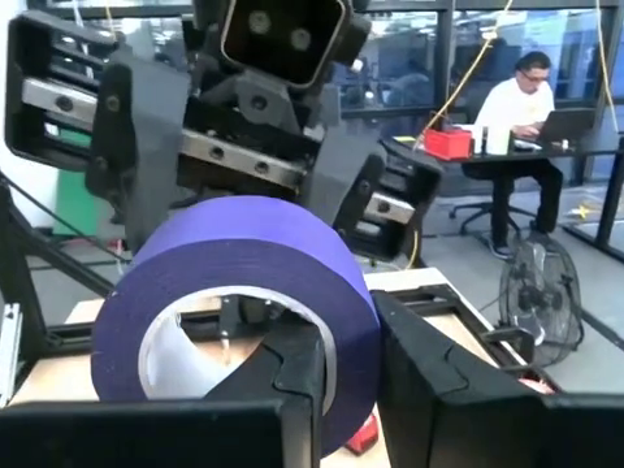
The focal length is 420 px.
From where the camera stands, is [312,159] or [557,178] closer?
[312,159]

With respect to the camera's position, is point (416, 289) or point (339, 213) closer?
point (339, 213)

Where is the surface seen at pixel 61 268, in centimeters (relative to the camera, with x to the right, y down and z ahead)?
(-38.5, 5.3, 63.8)

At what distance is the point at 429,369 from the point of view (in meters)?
0.065

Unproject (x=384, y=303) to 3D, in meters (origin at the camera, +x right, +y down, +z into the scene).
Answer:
(0.016, 0.016, 0.096)

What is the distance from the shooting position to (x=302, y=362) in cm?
6.8

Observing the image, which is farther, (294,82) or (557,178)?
(557,178)

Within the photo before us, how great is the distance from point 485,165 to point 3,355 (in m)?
2.851

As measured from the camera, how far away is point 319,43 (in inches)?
7.06

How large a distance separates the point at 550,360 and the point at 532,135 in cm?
138.6

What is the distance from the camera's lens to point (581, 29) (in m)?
3.647

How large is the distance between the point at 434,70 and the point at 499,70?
0.578 metres

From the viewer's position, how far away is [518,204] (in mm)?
3564

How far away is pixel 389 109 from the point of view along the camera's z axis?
387.0 centimetres

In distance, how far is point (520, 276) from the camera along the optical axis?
1819 millimetres

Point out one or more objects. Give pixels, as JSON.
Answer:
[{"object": "table", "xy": [598, 159]}]

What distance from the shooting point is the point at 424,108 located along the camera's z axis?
12.628 ft

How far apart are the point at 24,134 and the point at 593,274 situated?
327.7 cm
